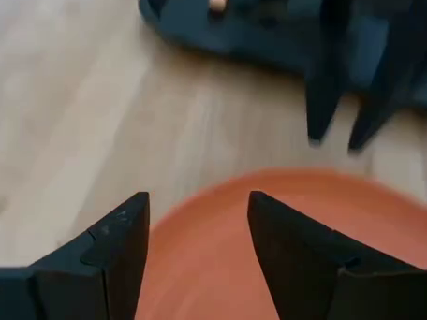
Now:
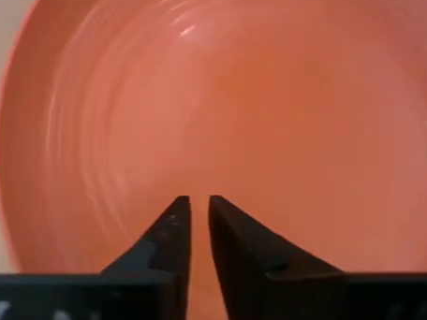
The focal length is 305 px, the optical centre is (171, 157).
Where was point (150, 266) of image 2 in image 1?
on the gripper
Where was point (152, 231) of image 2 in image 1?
on the gripper
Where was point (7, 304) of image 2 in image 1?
on the gripper
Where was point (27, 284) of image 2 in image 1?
on the gripper
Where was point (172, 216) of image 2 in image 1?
on the gripper
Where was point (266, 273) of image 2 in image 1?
on the gripper
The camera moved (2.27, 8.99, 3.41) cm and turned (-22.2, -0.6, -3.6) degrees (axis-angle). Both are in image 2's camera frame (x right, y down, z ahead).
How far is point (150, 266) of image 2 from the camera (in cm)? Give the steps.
Same point in image 1: it moves with the camera, so can't triangulate
Depth ≈ 5.8 cm
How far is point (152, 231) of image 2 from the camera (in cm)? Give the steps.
Same point in image 1: it moves with the camera, so can't triangulate
Depth ≈ 7.5 cm
